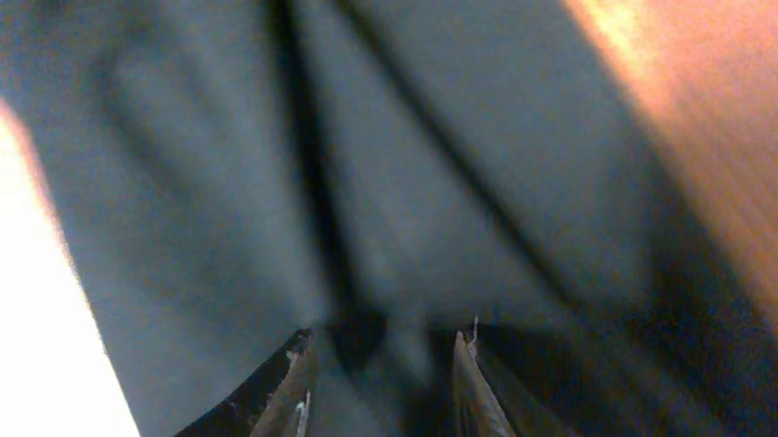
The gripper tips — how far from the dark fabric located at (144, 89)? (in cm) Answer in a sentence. The dark fabric located at (144, 89) lies roughly 11.0 centimetres from the fingertips.
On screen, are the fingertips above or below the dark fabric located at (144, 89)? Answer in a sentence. The fingertips appear below the dark fabric located at (144, 89) in the image.
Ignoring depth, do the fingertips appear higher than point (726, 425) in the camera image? Yes.
